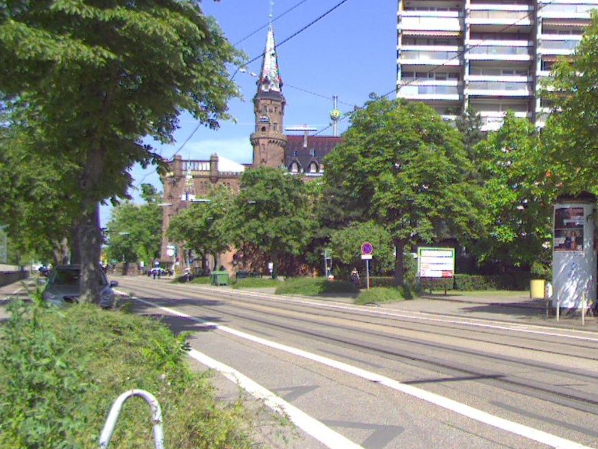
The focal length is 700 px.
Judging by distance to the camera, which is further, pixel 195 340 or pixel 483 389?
pixel 195 340

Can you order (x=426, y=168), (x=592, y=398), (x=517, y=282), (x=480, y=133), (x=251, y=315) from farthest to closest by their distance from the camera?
(x=480, y=133) > (x=517, y=282) > (x=426, y=168) > (x=251, y=315) > (x=592, y=398)

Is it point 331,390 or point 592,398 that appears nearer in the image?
point 592,398

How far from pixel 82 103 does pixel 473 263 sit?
41.6m

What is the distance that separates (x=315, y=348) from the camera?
41.2 feet

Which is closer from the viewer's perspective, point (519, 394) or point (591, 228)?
point (519, 394)

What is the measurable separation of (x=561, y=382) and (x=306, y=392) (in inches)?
132

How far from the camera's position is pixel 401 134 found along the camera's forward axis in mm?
35869

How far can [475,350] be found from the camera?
12436mm

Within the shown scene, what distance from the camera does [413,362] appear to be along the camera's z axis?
35.3 ft

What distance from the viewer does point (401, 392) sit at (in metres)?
8.30

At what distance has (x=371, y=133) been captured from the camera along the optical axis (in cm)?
3742

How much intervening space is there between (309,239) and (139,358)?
187 feet

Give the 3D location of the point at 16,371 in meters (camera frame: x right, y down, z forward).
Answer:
(-1.55, 0.79, 4.11)

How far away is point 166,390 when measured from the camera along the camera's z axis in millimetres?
7486

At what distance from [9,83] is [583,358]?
11110 mm

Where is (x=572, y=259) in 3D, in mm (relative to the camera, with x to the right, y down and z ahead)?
(9544, 1149, 23486)

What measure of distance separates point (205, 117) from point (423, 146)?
40.7 ft

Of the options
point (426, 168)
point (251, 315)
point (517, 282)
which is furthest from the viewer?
point (517, 282)

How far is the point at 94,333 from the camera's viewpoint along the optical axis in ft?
27.8

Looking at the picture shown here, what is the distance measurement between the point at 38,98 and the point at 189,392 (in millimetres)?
7082

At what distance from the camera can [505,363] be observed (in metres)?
10.4

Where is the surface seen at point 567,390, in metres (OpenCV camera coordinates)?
(3.28, 1.94, 8.12)
